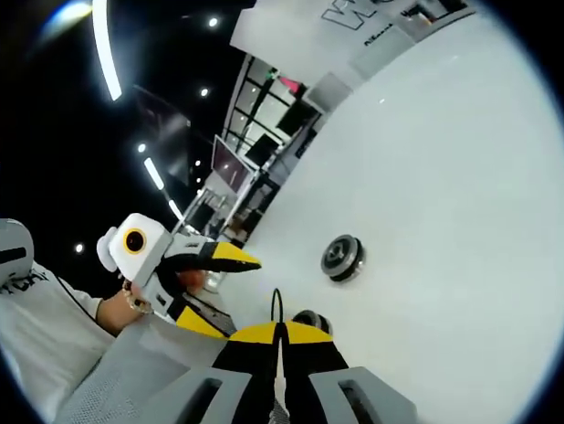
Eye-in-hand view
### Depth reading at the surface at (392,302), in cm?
About 10.4 cm.

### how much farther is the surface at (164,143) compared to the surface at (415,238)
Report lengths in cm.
The gap is 61.9 cm.

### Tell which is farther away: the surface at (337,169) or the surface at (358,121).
It's the surface at (358,121).

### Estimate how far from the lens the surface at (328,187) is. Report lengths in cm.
That's 34.4 cm.

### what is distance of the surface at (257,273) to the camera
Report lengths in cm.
Approximately 36.7 cm.

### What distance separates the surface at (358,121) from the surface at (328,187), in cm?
Best guess: 24.7 cm.

